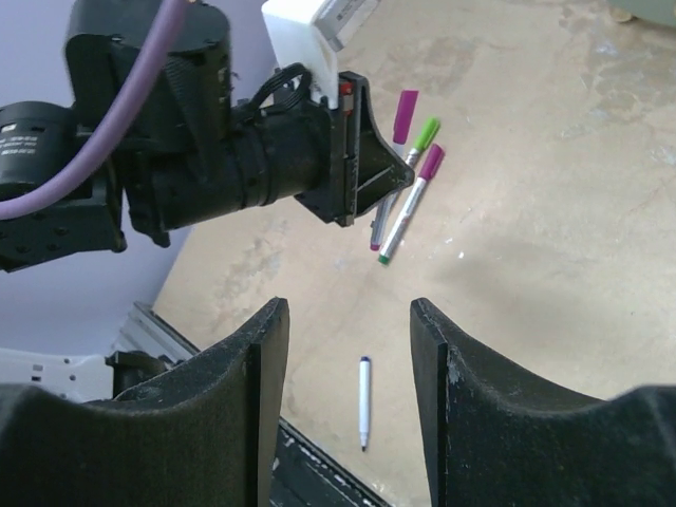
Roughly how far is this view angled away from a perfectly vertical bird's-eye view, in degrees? Around 45°
